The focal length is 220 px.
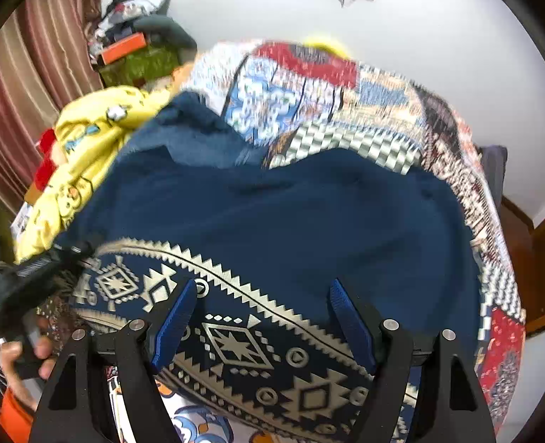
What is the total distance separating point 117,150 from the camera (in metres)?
0.302

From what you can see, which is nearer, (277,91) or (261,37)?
(277,91)

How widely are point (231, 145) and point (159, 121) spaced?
0.437ft

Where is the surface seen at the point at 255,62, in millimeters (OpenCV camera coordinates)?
(-29, -323, 358)

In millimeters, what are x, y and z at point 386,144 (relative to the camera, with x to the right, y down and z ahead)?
(169, -114, 279)

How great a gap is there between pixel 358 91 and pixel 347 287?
432 mm

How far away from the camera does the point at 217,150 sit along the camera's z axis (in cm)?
32.9

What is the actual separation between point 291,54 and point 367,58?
774mm

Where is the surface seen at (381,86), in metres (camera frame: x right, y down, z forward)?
(0.245, -0.298, 0.373)

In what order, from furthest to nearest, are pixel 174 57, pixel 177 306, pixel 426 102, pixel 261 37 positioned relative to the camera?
1. pixel 174 57
2. pixel 261 37
3. pixel 426 102
4. pixel 177 306

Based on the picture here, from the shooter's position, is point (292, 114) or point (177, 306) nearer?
point (177, 306)

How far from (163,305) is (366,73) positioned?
23.04 inches

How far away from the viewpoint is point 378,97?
35.5 centimetres

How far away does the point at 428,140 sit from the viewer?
29.0cm

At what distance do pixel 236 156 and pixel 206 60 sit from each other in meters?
0.258

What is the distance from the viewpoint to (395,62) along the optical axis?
30.25 inches

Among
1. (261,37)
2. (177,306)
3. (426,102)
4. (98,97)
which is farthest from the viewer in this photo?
(261,37)

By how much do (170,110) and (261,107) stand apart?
6.38 inches

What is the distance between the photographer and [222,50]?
371 mm

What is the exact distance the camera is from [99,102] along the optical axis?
27.6 centimetres

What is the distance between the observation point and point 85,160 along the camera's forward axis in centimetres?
25.1

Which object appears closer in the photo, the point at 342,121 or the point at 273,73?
the point at 342,121

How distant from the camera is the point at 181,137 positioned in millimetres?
315
